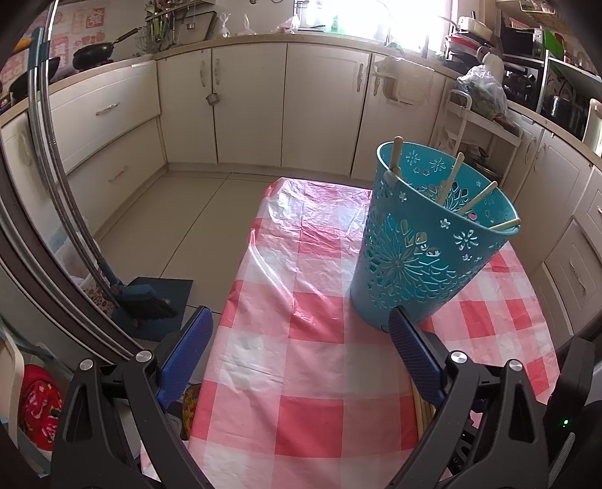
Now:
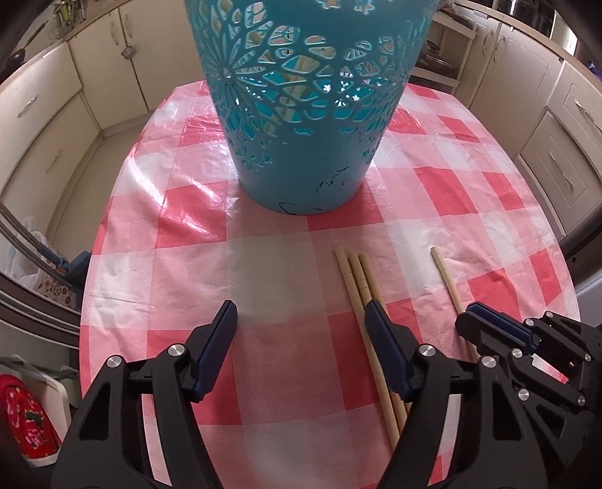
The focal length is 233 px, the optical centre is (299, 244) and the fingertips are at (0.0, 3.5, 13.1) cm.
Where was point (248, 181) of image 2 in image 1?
[364, 306]
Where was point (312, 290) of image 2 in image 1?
[393, 382]
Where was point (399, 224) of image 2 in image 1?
[445, 344]
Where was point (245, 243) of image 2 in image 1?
[357, 348]
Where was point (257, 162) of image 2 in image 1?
[384, 304]
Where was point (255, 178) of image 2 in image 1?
[373, 309]
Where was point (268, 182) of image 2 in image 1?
[382, 314]
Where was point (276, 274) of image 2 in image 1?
[374, 370]
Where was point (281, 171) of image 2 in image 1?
[396, 313]
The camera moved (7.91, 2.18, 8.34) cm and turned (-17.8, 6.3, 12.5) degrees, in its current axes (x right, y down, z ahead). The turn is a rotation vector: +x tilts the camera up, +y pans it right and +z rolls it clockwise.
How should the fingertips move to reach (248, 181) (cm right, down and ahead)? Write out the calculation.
Same point in image 1: (364, 306)
Lens distortion: too large to triangulate
Depth ≈ 14.7 cm
Right of the camera ≈ -3.4 cm
Down from the camera ≈ -4.2 cm
From the fingertips = (right, down, depth) - fingertips = (-3.4, -4.2, 14.7) - (0.0, 3.5, 13.1) = (-3.4, -7.7, 1.6) cm
Would the fingertips close on that exact spot? no
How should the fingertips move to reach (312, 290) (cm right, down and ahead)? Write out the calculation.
Same point in image 1: (393, 382)
Lens distortion: too large to triangulate
Depth ≈ 13.3 cm
Right of the camera = (x - centre x) * depth / focal length = (312 - 299) * 13.3 / 233 = 0.7 cm
Down from the camera = (y - centre y) * depth / focal length = (290 - 244) * 13.3 / 233 = 2.6 cm
From the fingertips = (right, down, depth) - fingertips = (0.7, 2.6, 13.3) - (0.0, 3.5, 13.1) = (0.7, -0.9, 0.2) cm
Would the fingertips close on that exact spot? yes
